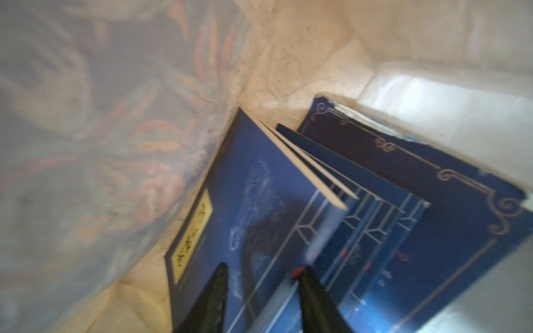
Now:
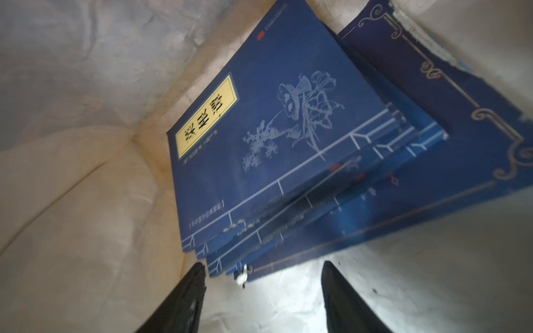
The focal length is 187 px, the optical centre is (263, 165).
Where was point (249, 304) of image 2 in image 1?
out of view
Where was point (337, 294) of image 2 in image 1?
on the gripper
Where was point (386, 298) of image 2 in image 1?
out of view
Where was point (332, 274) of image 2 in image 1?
on the gripper
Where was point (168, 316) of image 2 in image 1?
on the gripper
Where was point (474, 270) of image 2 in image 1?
out of view
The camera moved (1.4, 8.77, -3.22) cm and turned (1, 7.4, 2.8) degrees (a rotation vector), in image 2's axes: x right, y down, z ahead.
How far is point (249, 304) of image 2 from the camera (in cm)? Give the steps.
Match in image 1: out of view, so can't triangulate
Depth by eye ≈ 17.2 cm
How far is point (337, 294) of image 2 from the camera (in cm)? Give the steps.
Match in image 1: it moves with the camera, so can't triangulate
Depth by eye ≈ 7.6 cm
